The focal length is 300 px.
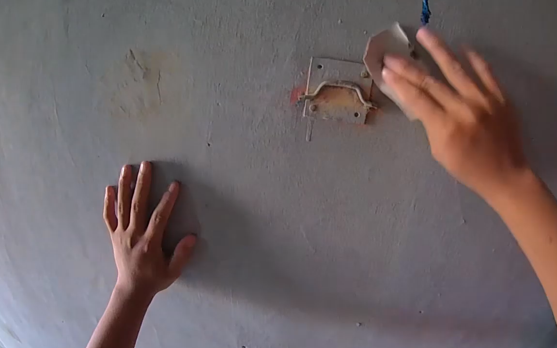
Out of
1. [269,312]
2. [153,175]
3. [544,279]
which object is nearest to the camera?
[544,279]

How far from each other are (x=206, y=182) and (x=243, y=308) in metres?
0.203

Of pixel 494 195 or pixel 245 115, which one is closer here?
pixel 494 195

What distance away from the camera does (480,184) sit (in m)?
0.222

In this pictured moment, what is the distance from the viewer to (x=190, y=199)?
1.124 feet

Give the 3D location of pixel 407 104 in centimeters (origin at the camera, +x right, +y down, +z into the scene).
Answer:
(11.2, -6.6, 24.4)

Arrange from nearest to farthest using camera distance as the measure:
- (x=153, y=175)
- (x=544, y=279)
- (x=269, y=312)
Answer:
(x=544, y=279), (x=153, y=175), (x=269, y=312)

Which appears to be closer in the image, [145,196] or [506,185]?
[506,185]

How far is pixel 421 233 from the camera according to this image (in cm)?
33.1

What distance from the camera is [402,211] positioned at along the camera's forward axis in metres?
0.325

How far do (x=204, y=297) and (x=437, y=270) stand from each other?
33.9cm

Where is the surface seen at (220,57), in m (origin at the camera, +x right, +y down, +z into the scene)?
(-0.060, -0.116, 0.278)

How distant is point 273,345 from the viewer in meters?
0.437

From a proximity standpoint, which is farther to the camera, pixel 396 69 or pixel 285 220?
pixel 285 220

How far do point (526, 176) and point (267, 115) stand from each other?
0.831 feet

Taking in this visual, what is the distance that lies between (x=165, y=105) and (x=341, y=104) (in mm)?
183

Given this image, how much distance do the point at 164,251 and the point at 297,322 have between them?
8.83 inches

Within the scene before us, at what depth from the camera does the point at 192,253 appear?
1.224ft

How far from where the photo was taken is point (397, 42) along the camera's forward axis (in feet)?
0.822

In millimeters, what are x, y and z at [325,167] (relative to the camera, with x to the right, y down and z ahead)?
(50, -7, 314)

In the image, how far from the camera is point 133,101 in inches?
11.82

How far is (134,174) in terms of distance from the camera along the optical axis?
1.073ft

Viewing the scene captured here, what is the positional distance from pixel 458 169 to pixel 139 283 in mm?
385
